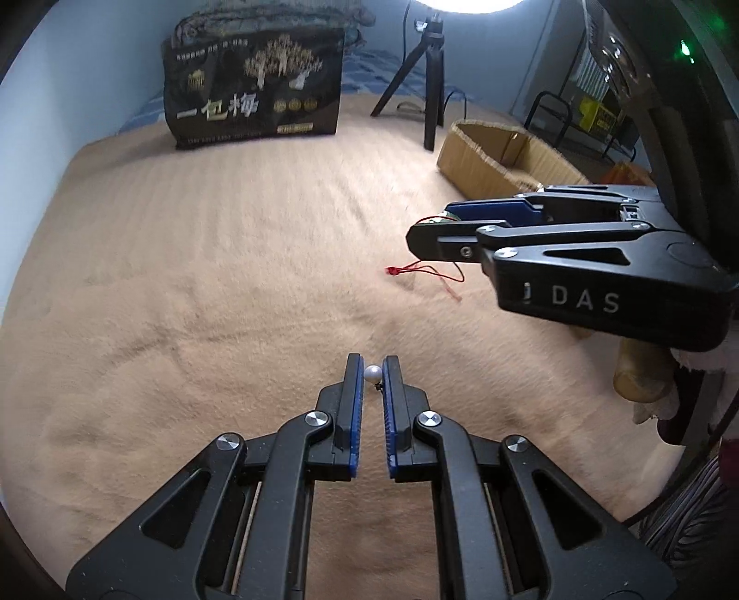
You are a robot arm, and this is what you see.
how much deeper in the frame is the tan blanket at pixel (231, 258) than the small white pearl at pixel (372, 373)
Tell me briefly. Roughly 4.1 cm farther from the camera.
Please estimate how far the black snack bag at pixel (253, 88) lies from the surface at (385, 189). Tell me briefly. Just about 21.8 cm.
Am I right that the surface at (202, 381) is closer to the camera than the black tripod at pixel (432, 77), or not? yes
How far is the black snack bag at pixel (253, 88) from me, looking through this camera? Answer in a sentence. Its depth is about 26.3 cm.
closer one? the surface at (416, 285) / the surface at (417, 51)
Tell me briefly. The surface at (416, 285).
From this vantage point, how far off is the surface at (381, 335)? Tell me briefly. Around 17.9 cm.
